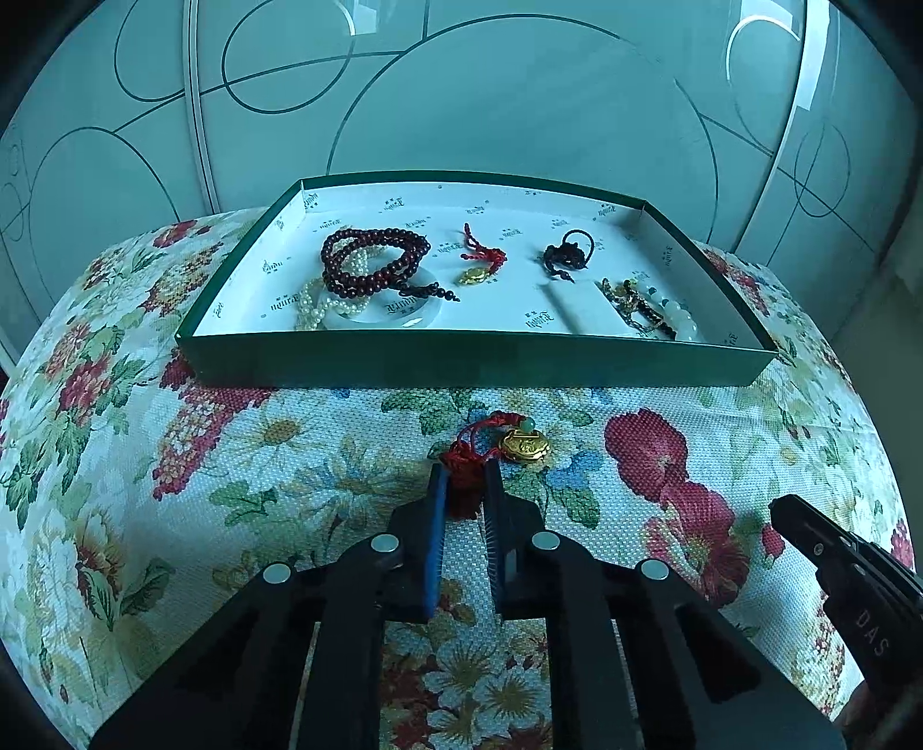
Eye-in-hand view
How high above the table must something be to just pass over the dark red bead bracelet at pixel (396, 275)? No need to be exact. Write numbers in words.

twenty-eight millimetres

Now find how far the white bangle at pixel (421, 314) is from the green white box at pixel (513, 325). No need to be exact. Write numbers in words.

fifty millimetres

